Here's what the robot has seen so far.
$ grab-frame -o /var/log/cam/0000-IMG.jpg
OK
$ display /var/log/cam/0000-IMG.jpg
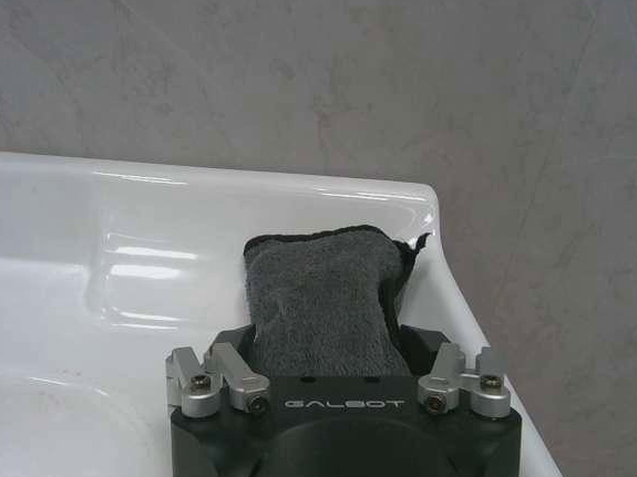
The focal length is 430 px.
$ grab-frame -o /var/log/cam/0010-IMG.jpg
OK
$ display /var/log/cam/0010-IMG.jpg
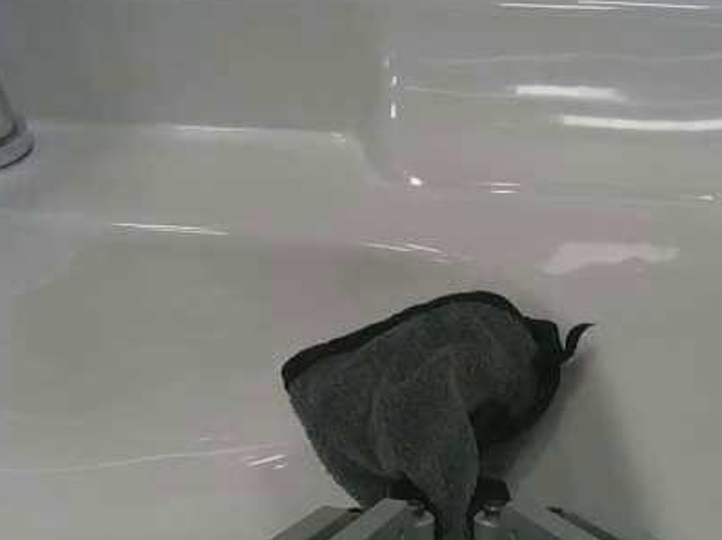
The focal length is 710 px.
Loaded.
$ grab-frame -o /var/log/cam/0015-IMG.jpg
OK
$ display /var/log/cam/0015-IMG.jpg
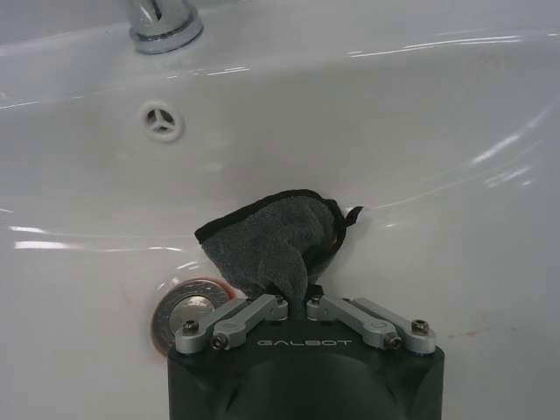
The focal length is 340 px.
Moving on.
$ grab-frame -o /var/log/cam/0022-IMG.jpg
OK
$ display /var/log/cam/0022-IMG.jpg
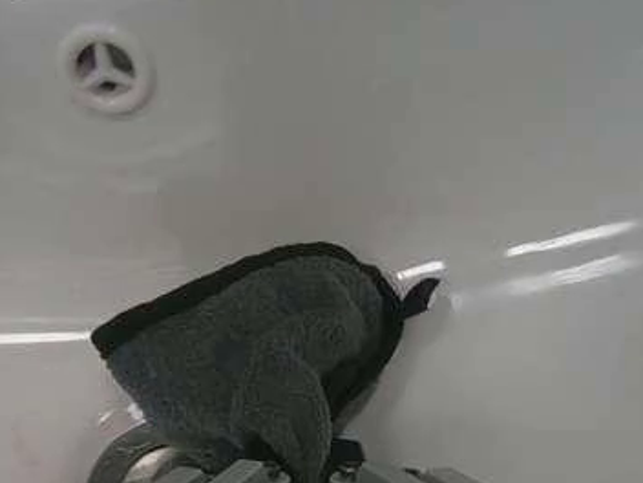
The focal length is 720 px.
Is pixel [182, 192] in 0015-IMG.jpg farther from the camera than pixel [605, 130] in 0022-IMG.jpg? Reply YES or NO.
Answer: YES
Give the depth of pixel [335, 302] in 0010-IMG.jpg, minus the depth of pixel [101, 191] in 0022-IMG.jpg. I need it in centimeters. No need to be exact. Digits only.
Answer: 5
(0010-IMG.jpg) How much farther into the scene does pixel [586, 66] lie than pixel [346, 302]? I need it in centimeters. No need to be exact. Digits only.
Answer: 4
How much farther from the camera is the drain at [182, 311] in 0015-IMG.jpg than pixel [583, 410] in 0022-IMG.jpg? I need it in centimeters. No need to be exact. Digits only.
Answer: 3
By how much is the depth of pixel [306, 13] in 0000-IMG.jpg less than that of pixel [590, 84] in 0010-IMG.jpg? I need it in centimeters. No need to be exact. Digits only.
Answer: 8
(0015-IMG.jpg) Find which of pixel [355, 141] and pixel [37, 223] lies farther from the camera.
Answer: pixel [37, 223]
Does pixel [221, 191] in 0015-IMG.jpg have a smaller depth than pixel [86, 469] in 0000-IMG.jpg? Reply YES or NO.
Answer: NO
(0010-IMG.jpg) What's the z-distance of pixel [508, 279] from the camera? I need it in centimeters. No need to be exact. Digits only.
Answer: 27
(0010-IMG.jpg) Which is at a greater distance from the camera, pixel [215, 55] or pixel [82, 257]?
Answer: pixel [215, 55]
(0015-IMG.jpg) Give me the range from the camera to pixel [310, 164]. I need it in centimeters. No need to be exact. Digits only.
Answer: 22
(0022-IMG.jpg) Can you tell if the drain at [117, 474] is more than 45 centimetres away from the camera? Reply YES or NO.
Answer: NO
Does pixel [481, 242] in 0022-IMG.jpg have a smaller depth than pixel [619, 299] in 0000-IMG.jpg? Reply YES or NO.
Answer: YES
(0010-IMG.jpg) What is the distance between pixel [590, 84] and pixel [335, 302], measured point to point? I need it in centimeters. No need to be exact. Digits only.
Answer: 16
